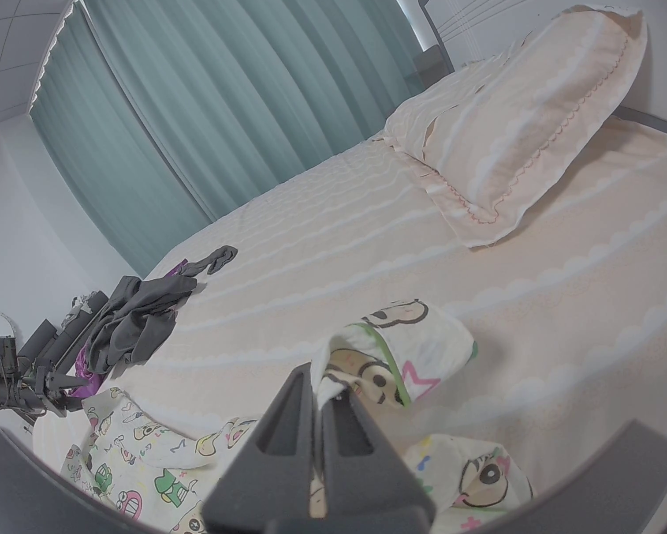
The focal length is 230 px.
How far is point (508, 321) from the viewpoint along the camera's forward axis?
14.2cm

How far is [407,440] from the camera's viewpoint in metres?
0.12

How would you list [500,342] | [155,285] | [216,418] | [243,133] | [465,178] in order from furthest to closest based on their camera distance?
1. [243,133]
2. [155,285]
3. [465,178]
4. [216,418]
5. [500,342]

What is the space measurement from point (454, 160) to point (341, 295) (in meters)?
0.21

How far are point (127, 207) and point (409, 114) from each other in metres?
2.35

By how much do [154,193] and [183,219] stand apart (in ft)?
1.13

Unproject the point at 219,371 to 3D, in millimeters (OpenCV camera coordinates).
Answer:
(-133, 127, 240)

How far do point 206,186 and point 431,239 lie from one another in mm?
1650

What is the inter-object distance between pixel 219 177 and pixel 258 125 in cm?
46.8

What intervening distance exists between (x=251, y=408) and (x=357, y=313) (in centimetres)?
13.3

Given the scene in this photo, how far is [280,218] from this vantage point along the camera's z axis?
593mm

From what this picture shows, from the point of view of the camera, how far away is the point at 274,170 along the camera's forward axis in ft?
4.40

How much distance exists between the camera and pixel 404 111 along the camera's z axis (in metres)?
0.54

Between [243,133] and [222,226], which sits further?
[243,133]

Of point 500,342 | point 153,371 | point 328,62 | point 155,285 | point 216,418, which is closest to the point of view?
point 500,342

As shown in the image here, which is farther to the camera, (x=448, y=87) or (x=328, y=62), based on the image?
(x=328, y=62)

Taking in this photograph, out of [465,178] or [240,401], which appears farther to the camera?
[465,178]

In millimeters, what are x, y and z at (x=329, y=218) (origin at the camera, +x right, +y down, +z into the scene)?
(-6, -91, 425)

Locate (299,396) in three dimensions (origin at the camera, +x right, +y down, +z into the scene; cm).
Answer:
(-1.1, 4.4, 7.2)

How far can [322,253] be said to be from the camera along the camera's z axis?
13.28 inches

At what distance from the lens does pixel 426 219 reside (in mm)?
272

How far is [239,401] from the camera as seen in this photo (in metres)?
0.20

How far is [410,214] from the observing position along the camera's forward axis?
0.30 m
